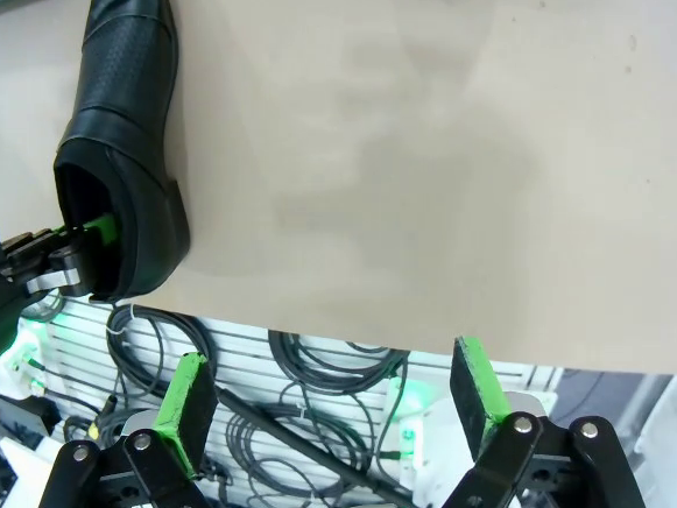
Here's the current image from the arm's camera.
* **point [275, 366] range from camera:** 57.0cm
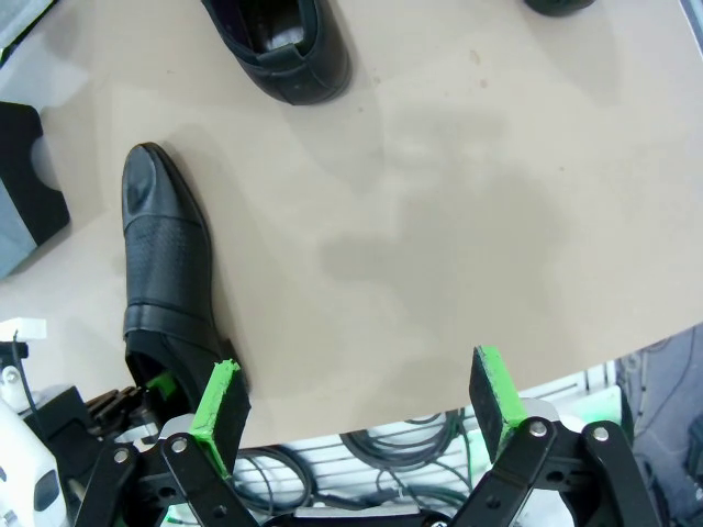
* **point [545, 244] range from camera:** 29.4cm
